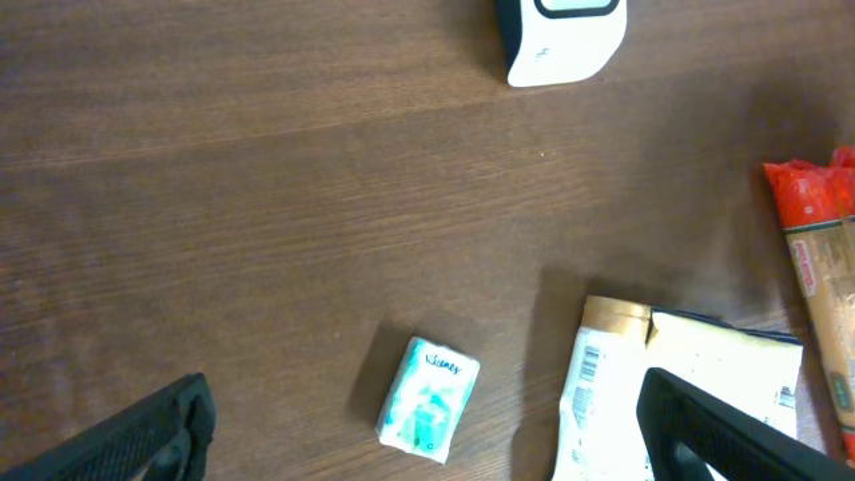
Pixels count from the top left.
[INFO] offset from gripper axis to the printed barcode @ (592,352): Right by 12.7 cm, then down by 15.1 cm.
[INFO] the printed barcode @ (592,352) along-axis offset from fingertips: 19.2 cm.
